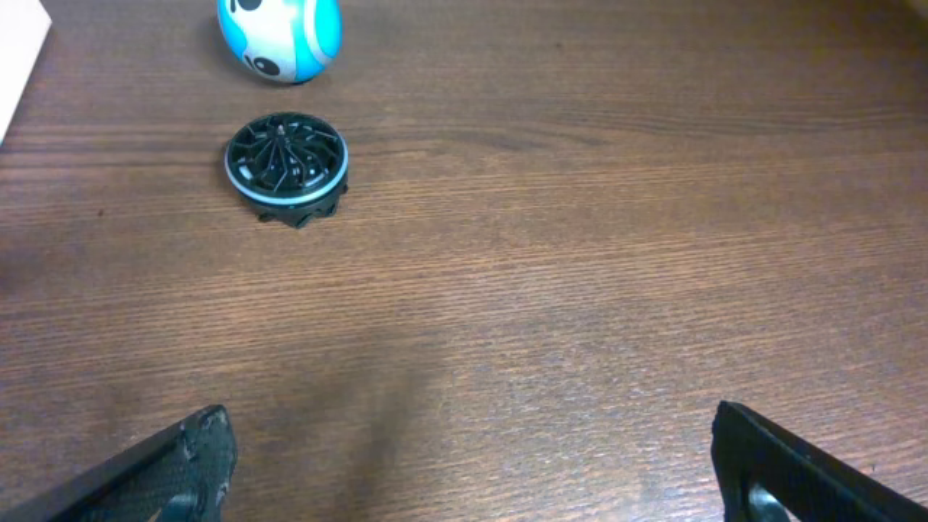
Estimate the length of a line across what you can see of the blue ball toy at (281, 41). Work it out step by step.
True size ≈ 5.5 cm
Edge pixels: (226, 41), (340, 41)
Apparent size = 340 - 226 = 114 px
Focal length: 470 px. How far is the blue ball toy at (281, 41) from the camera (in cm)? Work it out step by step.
Depth = focal length * true size / apparent size = 470 * 5.5 / 114 = 22.7 cm
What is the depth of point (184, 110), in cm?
24.5
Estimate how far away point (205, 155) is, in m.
0.232
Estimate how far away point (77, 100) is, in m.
0.239
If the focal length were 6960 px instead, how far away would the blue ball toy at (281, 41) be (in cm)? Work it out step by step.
Depth = focal length * true size / apparent size = 6960 * 5.5 / 114 = 335.8 cm
